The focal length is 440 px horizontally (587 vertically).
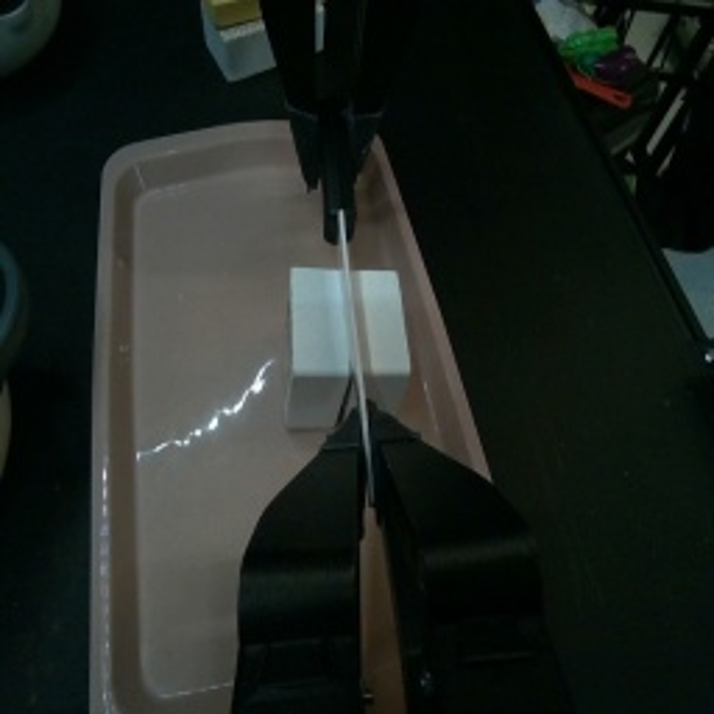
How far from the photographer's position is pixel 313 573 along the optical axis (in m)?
0.071

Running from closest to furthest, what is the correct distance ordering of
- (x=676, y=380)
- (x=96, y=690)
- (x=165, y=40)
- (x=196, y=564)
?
1. (x=96, y=690)
2. (x=196, y=564)
3. (x=676, y=380)
4. (x=165, y=40)

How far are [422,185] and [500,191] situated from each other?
4.9 cm

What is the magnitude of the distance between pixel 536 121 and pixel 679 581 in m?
0.225

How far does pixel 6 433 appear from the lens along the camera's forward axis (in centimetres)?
16.0

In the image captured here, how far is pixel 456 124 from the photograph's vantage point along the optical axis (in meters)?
0.287

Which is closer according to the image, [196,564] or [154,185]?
[196,564]

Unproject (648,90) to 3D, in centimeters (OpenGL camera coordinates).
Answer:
(51.0, 35.6, -76.1)

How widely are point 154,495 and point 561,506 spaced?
0.173 metres

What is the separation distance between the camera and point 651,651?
175 millimetres

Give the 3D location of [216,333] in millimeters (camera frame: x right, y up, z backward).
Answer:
(-66, 9, -202)

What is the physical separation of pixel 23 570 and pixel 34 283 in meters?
0.101

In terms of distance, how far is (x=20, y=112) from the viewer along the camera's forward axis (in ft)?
0.799

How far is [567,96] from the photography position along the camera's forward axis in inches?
12.38

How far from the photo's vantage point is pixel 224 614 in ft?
0.517

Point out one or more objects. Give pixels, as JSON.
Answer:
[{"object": "thin knife blade", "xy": [358, 352]}]

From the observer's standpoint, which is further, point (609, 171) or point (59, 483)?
point (609, 171)

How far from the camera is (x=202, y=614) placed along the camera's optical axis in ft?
0.515
